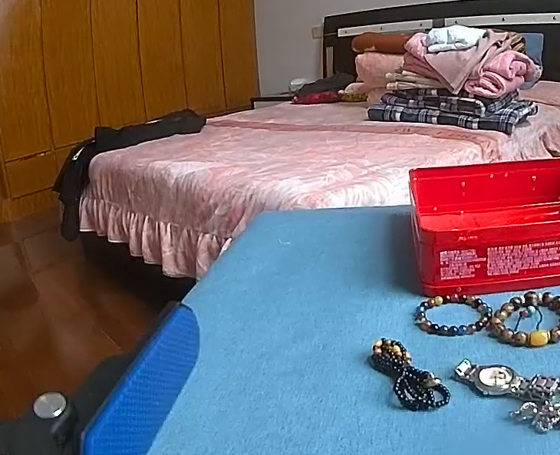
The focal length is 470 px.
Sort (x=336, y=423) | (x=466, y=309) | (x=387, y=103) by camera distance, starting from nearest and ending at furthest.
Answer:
(x=336, y=423) → (x=466, y=309) → (x=387, y=103)

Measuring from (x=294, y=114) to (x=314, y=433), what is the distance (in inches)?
80.87

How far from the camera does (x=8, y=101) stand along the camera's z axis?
265.8 centimetres

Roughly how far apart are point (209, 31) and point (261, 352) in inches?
144.74

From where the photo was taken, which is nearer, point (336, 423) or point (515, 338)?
point (336, 423)

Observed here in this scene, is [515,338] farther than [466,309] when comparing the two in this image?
No

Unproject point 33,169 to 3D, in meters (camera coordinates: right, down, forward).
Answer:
(-1.703, -0.330, 2.885)

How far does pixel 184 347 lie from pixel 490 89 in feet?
5.174

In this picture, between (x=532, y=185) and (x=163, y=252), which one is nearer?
(x=532, y=185)

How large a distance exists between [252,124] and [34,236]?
5.234 ft

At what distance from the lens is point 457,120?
1.532m

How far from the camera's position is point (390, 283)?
1.512 ft

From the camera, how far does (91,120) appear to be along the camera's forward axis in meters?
3.111

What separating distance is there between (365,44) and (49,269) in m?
1.899

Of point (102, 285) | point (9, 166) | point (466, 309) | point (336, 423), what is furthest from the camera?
point (9, 166)

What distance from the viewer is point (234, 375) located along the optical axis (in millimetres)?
359

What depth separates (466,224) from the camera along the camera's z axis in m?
0.571

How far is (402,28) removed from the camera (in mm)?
2784

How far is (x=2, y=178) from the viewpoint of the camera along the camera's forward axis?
9.145ft

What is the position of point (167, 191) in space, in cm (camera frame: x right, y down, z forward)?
(-32.6, -9.6, 133.1)

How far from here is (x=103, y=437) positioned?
0.077 metres

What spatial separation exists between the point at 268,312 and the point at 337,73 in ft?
10.067

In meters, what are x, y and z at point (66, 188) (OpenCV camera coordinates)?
(-0.945, -0.143, 1.913)
